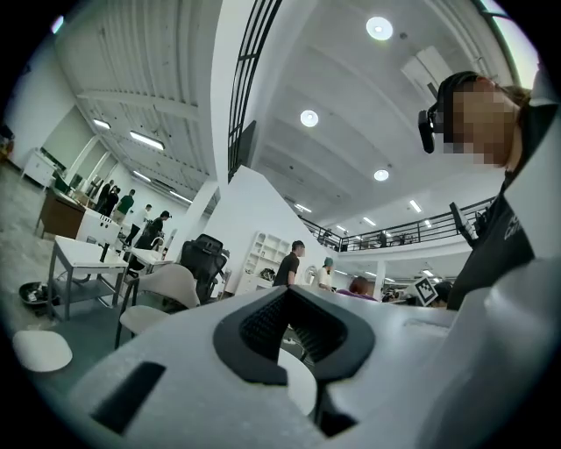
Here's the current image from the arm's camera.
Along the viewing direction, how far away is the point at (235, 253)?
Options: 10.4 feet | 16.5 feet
10.4 feet
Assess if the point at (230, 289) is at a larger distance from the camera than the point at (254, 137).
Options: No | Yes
No
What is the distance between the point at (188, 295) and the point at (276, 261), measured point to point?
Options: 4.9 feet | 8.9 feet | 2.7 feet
8.9 feet
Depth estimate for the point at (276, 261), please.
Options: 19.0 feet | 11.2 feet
11.2 feet
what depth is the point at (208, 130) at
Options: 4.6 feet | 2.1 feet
4.6 feet
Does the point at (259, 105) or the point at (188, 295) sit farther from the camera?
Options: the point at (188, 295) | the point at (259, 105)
the point at (259, 105)
